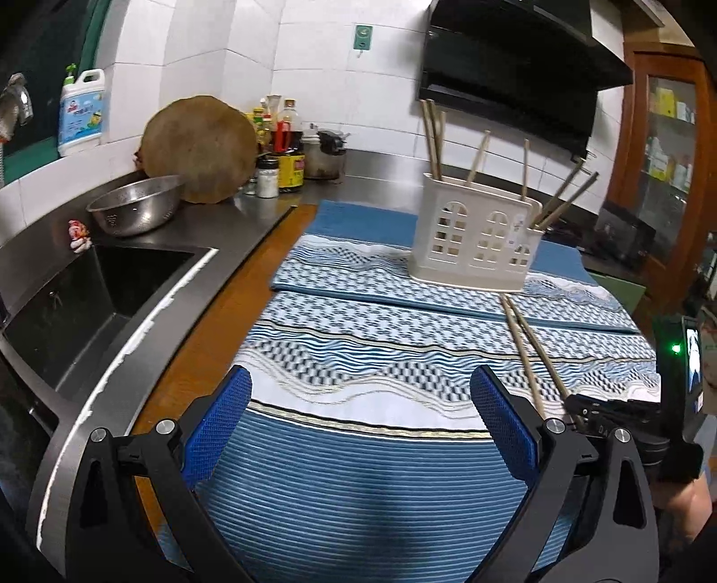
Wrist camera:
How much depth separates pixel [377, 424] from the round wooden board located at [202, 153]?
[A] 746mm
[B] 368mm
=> [B]
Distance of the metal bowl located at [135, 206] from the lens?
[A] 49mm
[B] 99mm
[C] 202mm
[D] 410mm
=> [D]
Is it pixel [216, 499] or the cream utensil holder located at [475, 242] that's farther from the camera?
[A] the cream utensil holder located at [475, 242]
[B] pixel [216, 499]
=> [A]
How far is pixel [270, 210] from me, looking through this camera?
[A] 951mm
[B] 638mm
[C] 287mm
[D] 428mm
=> [B]
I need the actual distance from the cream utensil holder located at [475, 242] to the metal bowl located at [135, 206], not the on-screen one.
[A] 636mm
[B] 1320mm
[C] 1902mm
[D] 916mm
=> [A]
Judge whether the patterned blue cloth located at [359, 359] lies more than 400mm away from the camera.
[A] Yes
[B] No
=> [B]
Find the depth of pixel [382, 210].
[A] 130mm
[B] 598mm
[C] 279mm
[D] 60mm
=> [B]
